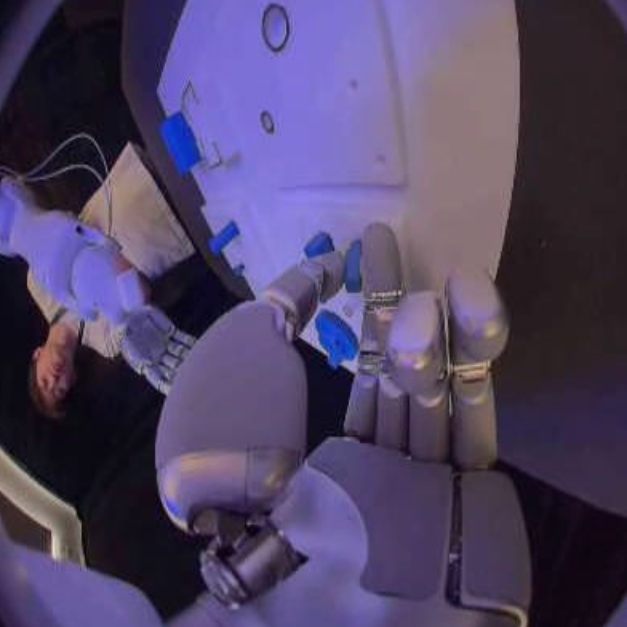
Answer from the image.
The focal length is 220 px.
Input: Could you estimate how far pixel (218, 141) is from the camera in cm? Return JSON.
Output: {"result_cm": 16.8}
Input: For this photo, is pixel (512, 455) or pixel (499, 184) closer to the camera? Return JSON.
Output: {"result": "pixel (499, 184)"}
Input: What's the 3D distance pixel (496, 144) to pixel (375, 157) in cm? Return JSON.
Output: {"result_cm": 5.9}
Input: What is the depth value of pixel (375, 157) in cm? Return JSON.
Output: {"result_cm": 9.6}
